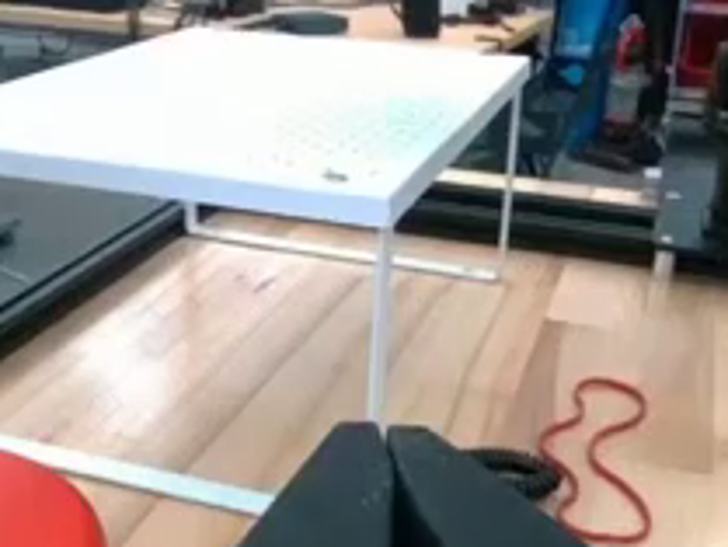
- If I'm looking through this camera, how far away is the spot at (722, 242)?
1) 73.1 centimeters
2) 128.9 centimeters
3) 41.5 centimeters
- 1
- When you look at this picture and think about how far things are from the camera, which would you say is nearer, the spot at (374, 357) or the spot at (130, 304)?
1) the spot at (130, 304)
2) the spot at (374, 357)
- 2
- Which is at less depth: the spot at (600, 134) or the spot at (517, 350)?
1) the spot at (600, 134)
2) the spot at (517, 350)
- 2
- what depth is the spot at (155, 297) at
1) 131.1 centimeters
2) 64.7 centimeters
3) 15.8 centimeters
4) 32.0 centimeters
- 2
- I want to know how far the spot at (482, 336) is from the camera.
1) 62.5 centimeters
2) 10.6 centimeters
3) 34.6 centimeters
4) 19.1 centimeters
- 1
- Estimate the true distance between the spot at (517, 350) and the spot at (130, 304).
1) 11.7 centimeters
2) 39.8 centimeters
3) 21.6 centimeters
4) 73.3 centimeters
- 3
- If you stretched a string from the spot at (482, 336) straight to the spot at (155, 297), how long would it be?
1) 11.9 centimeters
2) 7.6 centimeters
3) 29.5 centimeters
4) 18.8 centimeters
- 4
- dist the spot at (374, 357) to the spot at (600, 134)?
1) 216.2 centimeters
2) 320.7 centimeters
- 2
